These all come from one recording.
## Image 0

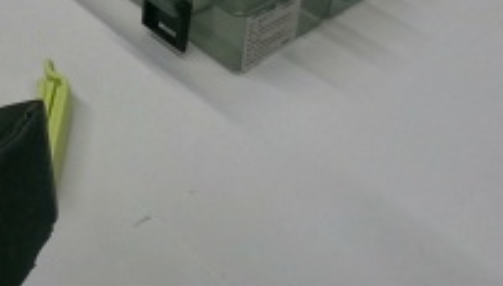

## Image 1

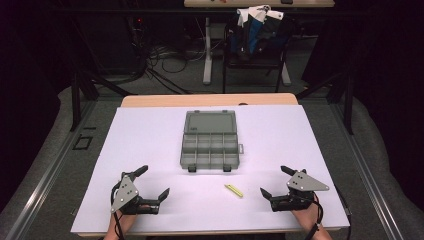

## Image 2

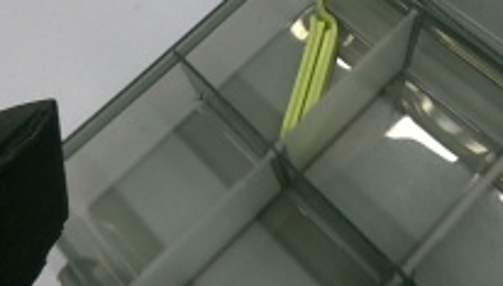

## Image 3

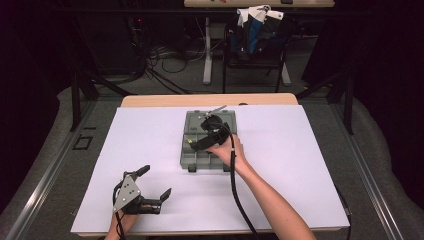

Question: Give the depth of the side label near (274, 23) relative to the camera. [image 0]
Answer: 0.220 m

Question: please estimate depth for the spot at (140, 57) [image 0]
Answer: 0.232 m

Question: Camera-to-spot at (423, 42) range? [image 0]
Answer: 0.257 m

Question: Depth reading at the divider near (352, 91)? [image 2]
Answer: 0.174 m

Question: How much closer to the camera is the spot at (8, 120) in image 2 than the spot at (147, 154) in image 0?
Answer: 0.115 m

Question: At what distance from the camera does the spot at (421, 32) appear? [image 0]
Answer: 0.264 m

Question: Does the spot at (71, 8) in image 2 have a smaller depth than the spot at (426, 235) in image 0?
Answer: No

